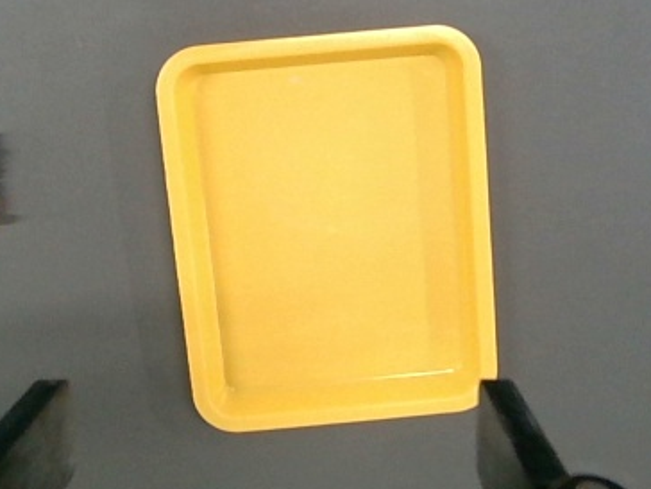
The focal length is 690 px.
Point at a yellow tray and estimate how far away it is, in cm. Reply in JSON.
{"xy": [324, 156], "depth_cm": 60.0}
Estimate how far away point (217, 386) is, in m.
0.612
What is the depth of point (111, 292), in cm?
61.7
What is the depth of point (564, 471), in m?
0.116
